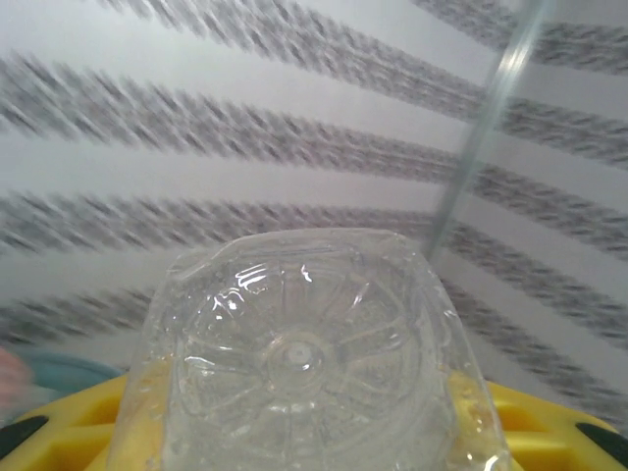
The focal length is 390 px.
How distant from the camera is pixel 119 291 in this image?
0.516 meters

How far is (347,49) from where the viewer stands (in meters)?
0.548

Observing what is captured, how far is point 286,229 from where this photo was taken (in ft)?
2.080

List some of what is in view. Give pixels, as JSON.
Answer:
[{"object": "clear bottle", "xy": [304, 353]}]

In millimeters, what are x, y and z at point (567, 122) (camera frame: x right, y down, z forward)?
(463, -207, 679)

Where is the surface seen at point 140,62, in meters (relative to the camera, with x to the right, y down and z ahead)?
(-0.178, -0.188, 0.408)

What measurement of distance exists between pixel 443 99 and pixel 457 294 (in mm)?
418

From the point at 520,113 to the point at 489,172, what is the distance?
0.405 ft

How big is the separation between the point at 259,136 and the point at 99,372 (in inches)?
13.46

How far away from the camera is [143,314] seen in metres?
0.556

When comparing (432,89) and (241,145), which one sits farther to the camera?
(432,89)

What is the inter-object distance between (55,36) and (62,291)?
28.6cm

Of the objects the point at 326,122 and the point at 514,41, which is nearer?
the point at 326,122

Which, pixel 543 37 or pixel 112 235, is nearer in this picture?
pixel 112 235

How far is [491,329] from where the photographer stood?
0.801 metres

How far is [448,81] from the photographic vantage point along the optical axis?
27.48 inches

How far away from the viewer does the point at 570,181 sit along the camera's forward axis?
0.678 metres

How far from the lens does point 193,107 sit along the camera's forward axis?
1.517 ft
